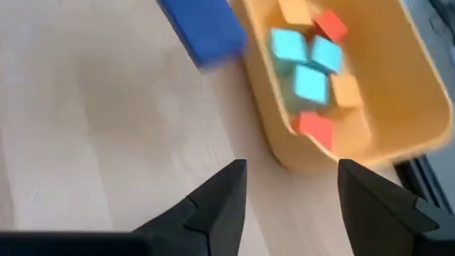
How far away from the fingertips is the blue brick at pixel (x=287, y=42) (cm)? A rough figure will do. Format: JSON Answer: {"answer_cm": 17}
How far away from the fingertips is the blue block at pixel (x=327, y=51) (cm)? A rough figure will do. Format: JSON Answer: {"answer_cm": 19}
